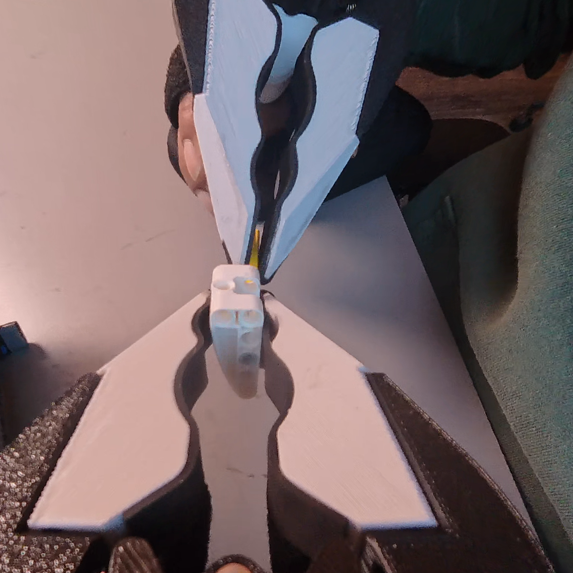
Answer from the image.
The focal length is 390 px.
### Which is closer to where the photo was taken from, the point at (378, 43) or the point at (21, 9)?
The point at (378, 43).

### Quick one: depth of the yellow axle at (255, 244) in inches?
6.2 inches.

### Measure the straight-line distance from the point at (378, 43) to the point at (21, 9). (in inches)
18.3 inches.

